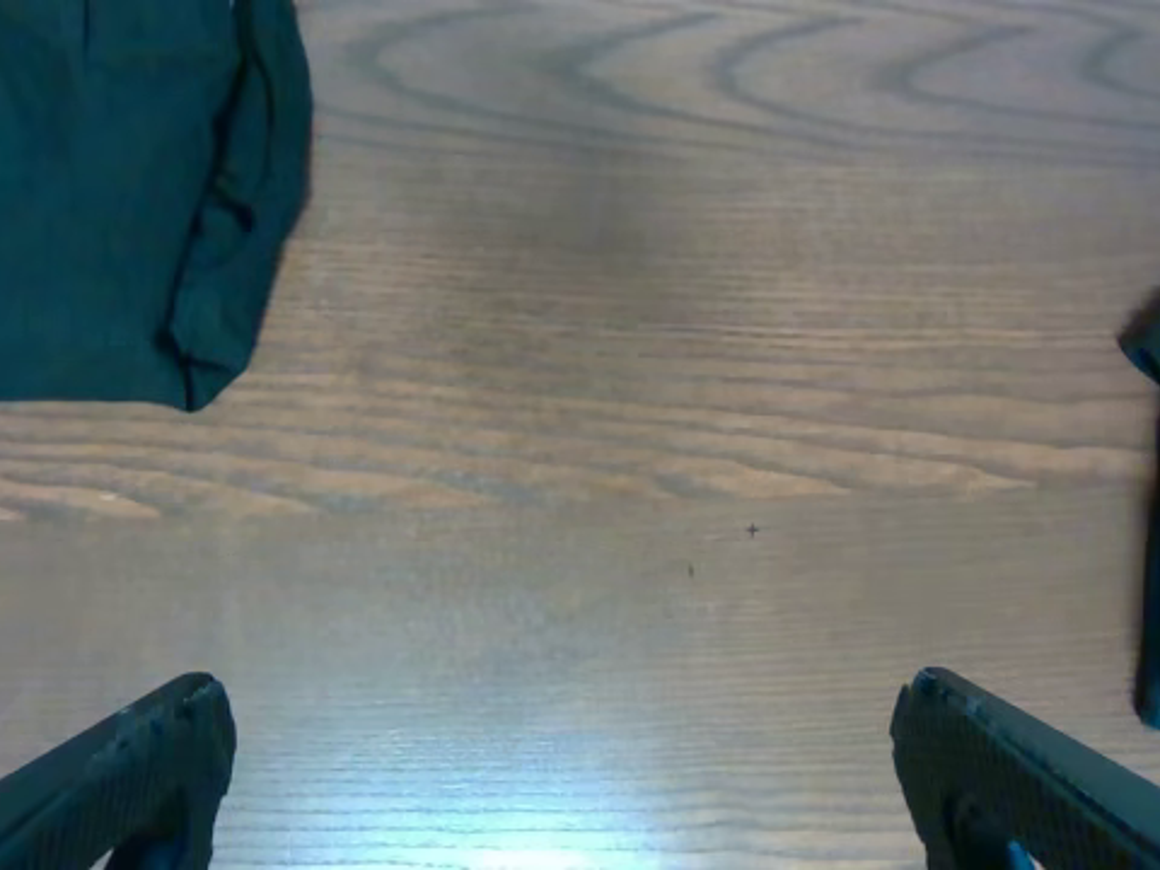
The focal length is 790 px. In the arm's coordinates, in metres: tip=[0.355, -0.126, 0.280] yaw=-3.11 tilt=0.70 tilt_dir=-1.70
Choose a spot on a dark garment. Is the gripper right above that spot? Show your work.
Dark garment: pixel (47, 146)
Going straight down, the gripper lands at: (482, 644)
Offset right in the image ≈ -0.214 m
Offset up in the image ≈ 0.228 m
Image right, in the arm's axes = (cos(yaw), sin(yaw)) = (cos(-3.11), sin(-3.11)) = (-1.000, -0.032)
Image up, in the arm's axes = (-sin(yaw), cos(yaw)) = (0.032, -1.000)
Move = offset right · image right + offset up · image up = -0.214 · (-1.000, -0.032) + 0.228 · (0.032, -1.000) = (0.221, -0.221) m
New position = tip + move = (0.355, -0.126) + (0.221, -0.221) = (0.576, -0.347) m
Distance to move = √(0.221² + (-0.221)²) = 0.313 m
Lined up (within 0.02 m)? 0.313 ≥ 0.02, so no
